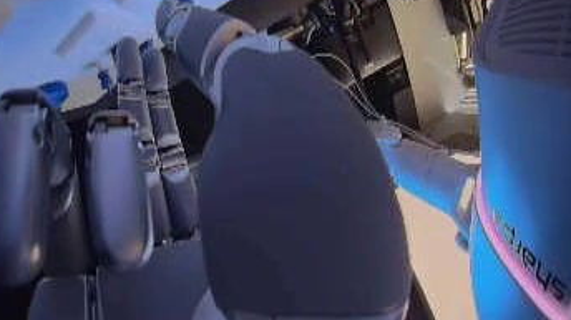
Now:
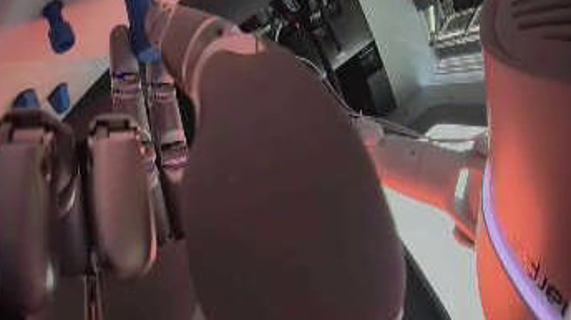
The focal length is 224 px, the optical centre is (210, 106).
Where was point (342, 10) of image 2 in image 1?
[375, 22]
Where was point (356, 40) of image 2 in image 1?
[385, 53]
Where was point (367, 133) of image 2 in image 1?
[385, 134]
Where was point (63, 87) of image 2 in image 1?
[148, 42]
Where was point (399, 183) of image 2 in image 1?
[409, 184]
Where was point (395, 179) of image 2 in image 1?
[406, 181]
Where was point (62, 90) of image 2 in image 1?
[147, 44]
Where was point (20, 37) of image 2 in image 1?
out of view
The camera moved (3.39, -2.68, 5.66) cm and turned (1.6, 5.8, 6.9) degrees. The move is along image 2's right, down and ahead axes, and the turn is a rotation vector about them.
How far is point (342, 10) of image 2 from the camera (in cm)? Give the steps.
In image 1: (375, 22)
Lens distortion: too large to triangulate
Depth ≈ 130.6 cm
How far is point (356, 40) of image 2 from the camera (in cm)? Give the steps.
In image 1: (385, 53)
Lens distortion: too large to triangulate
Depth ≈ 134.4 cm
